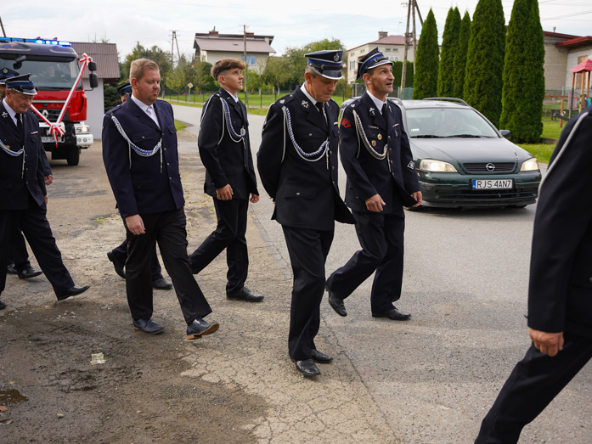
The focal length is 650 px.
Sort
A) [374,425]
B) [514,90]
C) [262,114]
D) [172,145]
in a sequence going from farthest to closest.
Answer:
[262,114], [514,90], [172,145], [374,425]

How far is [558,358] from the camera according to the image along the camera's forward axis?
262 cm

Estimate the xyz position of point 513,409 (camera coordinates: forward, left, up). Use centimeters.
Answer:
(276, -92, -80)

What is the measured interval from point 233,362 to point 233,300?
1409 mm

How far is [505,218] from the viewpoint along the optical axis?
930 centimetres

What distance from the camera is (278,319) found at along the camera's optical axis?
17.2 feet

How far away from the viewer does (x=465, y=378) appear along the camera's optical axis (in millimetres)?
4034

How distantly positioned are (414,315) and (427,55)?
3006 centimetres

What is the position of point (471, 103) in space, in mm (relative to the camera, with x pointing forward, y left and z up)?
(24271, -6540, 4423)

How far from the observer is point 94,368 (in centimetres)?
428

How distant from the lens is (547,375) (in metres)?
2.65

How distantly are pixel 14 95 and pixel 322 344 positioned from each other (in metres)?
3.47

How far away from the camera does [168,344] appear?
4.72 meters

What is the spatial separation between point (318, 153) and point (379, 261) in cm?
111

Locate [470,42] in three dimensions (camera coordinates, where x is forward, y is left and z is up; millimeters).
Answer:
(24059, -6446, 6633)

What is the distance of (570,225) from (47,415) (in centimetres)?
291

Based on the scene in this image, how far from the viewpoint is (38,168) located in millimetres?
5956

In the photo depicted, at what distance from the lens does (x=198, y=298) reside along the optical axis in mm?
4704

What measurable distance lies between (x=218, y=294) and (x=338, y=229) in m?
3.23

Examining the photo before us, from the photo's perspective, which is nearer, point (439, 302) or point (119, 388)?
point (119, 388)

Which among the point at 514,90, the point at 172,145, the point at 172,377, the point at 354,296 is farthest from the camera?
the point at 514,90

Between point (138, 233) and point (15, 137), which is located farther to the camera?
point (15, 137)

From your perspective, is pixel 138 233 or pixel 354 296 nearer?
pixel 138 233
